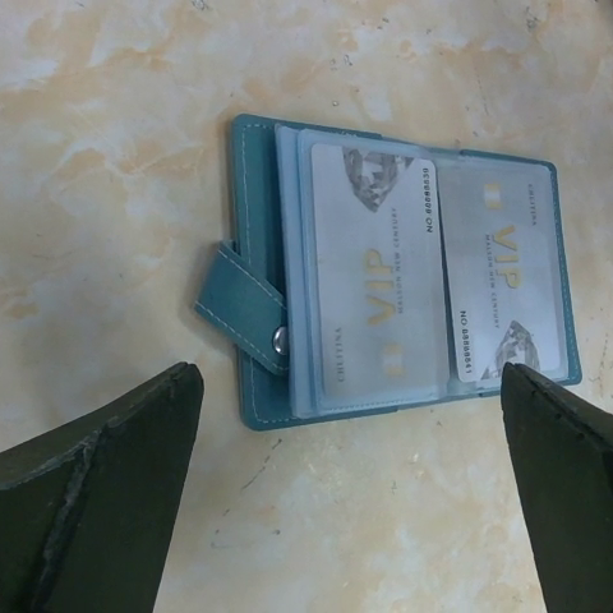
Please report the distance between the lens and the white credit card seen at (499,226).
=> 23.0 cm
Is the white credit card seen at (499,226) positioned to the left or right of the gripper in this frame?
=> right
